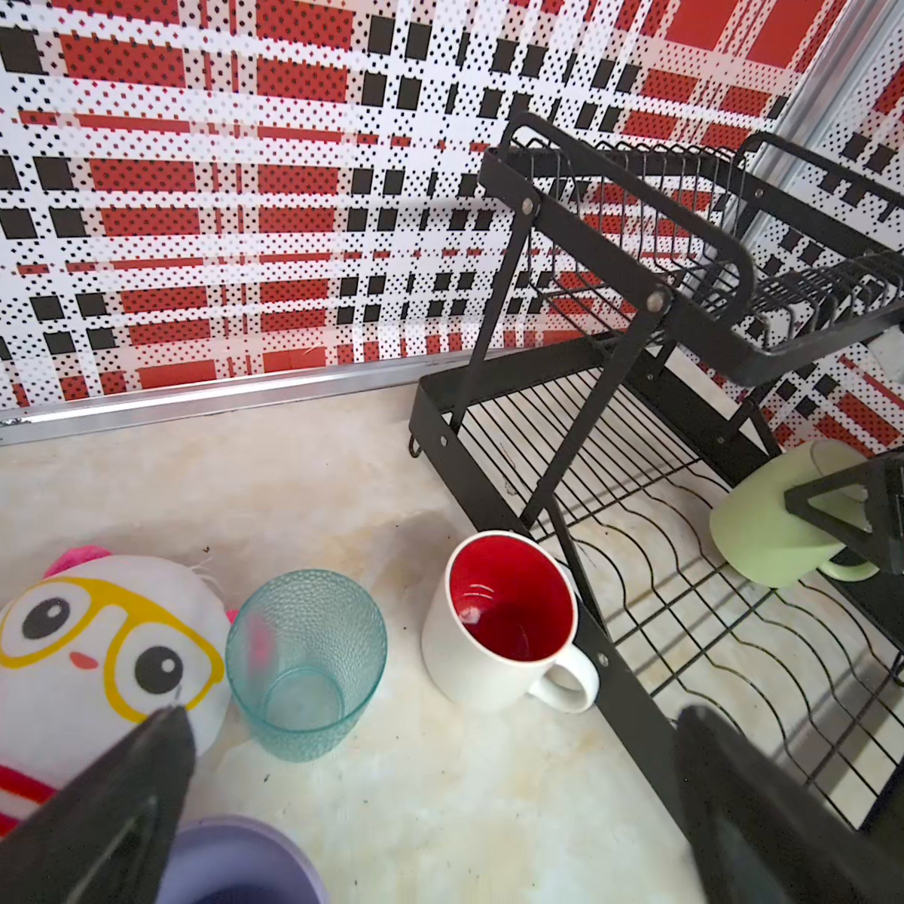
Comparing the white mug at pixel (502, 618) and the white plush at pixel (103, 648), the object at the greater distance from the gripper's fingertips is the white mug.
The lavender cup at pixel (238, 861) and the teal cup at pixel (307, 665) differ in distance from the gripper's fingertips, and the closer object is the lavender cup.
Compared with the pale-green mug at pixel (761, 532), the jaws are further to the left in the image.
